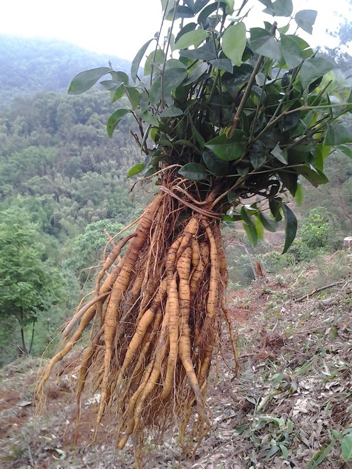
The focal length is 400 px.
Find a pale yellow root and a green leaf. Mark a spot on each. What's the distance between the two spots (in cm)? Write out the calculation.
Pale yellow root: at (172, 336), depth ≈ 63.5 cm
Green leaf: at (289, 226), depth ≈ 64.4 cm
Difference in the image plane ≈ 25.7 cm
Depth difference = 64.4 - 63.5 = 0.9 cm
Straight-line distance = √(difference in the image plane² + depth difference²) = √(25.7² + 0.9²) = 25.7 cm
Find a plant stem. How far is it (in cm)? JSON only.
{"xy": [248, 88], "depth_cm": 55.4}
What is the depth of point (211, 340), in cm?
67.5
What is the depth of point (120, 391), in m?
0.703
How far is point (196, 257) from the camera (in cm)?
67.1
